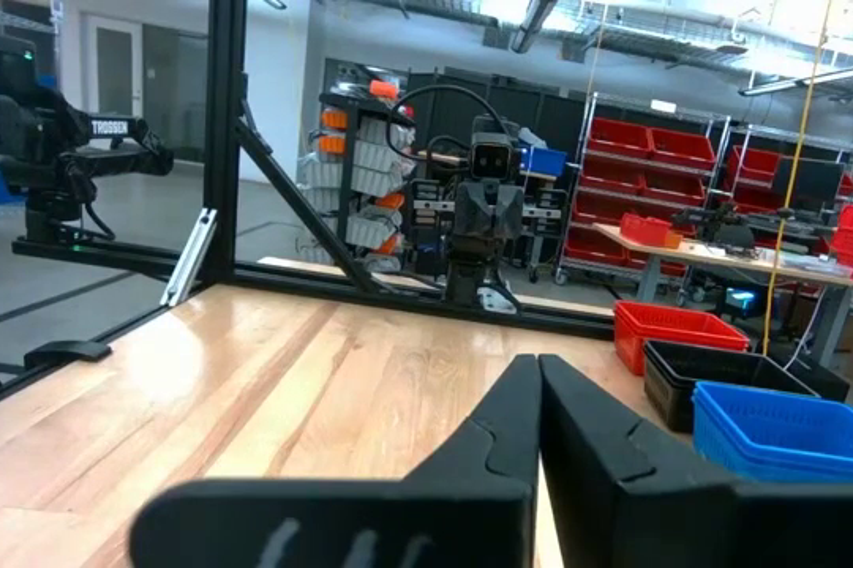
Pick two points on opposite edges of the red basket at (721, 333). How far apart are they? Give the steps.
Real span ≈ 16.5 cm
Edge pixels: (615, 338), (746, 338)
Span in pixels = 746 − 615 = 131 px
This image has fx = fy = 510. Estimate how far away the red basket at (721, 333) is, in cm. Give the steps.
Distance = focal length × real span / span in pixels = 510 × 16.5 / 131 = 64.2 cm
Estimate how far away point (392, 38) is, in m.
4.79
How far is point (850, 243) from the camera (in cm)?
258.1
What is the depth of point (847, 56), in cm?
461.8
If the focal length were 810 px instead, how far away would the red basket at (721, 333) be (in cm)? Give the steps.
Distance = focal length × real span / span in pixels = 810 × 16.5 / 131 = 102.0 cm
